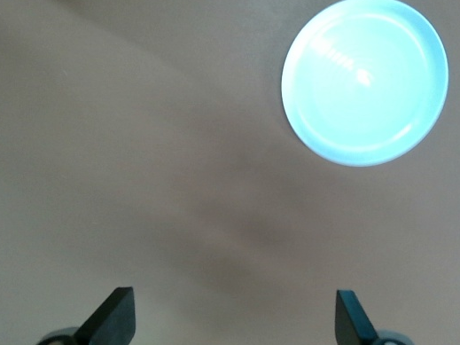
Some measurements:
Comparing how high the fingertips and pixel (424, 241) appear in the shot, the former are lower.
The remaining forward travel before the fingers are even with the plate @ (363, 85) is 0.26 metres.
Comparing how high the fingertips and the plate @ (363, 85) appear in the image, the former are lower.
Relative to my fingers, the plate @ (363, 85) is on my right.
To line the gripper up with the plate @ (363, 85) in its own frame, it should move 0.13 metres to the right and 0.13 metres up.
